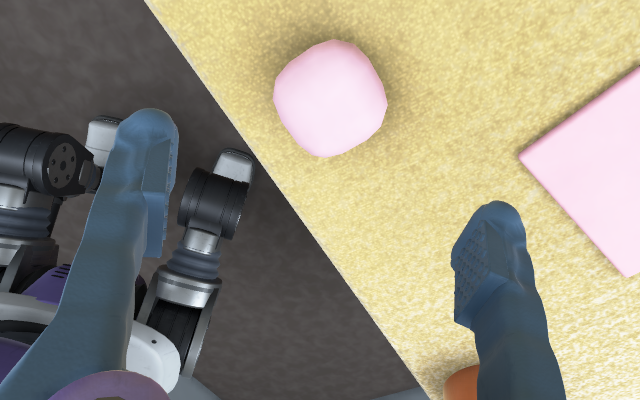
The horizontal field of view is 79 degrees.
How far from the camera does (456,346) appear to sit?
354mm

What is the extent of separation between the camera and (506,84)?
222mm

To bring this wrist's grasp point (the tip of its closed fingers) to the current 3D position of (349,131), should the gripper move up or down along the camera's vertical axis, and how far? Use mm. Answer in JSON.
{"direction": "up", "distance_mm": 31}

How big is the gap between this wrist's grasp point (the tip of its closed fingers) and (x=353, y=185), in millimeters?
128

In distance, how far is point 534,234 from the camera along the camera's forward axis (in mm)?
281

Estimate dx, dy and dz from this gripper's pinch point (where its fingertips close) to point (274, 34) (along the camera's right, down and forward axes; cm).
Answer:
(-2.7, -8.6, 7.5)

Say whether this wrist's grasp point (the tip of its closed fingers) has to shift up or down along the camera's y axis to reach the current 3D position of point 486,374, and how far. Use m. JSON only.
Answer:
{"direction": "down", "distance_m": 0.044}

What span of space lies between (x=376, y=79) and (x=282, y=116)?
1.99 inches

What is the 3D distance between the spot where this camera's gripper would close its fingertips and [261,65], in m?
0.117

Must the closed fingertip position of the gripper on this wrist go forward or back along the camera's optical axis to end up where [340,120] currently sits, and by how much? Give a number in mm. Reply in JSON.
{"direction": "forward", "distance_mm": 53}

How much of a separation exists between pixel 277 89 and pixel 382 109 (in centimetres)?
5.3

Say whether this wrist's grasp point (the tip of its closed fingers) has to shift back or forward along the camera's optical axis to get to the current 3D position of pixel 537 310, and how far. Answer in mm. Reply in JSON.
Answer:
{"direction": "back", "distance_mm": 38}

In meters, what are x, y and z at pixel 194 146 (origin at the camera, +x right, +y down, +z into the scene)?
(-0.346, -0.148, 1.072)

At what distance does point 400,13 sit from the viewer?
0.203m

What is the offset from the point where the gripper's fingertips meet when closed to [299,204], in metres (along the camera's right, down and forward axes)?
(-0.017, 0.006, 0.137)

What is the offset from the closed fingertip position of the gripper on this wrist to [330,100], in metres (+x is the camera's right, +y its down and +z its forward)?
(0.003, -0.044, 0.048)

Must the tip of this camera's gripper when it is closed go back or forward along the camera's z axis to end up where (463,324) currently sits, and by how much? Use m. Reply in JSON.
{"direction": "back", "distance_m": 0.021}

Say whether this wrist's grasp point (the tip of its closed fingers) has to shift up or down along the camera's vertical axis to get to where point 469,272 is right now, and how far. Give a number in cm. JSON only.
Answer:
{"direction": "down", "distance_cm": 2.5}

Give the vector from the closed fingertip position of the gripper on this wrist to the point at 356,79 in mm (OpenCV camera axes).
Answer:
(15, -53, 47)

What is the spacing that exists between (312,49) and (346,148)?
52 millimetres
